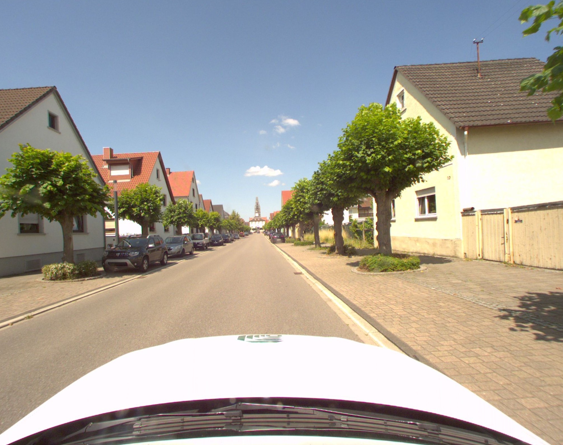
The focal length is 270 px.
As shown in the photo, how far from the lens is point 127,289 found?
7.97 metres

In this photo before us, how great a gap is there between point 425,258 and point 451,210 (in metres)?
2.11

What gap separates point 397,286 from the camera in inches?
273

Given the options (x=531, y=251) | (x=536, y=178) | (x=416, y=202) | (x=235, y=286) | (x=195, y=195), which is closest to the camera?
(x=235, y=286)

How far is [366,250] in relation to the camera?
16.6 meters

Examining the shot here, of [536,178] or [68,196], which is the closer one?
[68,196]

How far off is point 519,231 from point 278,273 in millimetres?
7368

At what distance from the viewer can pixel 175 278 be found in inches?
376

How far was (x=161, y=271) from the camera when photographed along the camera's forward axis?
40.0 feet

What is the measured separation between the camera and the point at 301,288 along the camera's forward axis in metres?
7.46

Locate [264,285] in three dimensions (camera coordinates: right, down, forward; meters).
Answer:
(-0.53, 1.80, 7.88)

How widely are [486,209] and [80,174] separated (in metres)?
14.3

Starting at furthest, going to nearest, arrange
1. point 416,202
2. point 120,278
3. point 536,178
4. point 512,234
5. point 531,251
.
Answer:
point 416,202 → point 536,178 → point 120,278 → point 512,234 → point 531,251

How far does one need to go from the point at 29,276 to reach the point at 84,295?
5914 mm

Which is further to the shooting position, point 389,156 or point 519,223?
point 519,223

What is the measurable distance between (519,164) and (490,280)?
6743mm

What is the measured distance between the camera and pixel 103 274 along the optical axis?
1067cm

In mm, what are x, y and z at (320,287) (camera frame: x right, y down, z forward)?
(1030, 1751, 7535)

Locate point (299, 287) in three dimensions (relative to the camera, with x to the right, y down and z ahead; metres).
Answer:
(0.44, 1.78, 7.61)

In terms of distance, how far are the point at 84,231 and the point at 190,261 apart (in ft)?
22.4

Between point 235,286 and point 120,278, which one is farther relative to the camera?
point 120,278

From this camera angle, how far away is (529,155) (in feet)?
36.5

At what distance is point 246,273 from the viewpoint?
33.3 ft
